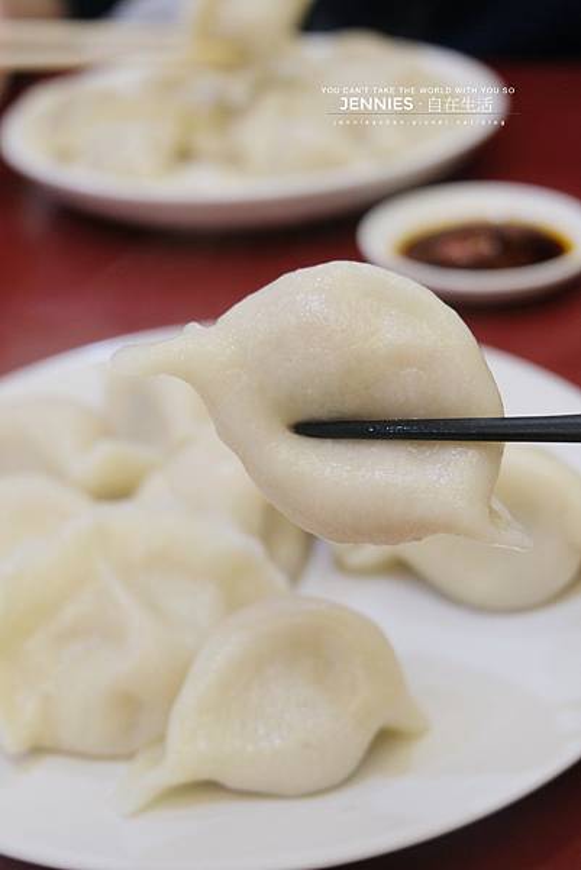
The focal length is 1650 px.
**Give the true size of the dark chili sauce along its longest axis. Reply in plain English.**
Measured along its longest side, the dark chili sauce is about 6.5 centimetres.

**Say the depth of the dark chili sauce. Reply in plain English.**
From the lens, the dark chili sauce is about 63.8 centimetres away.

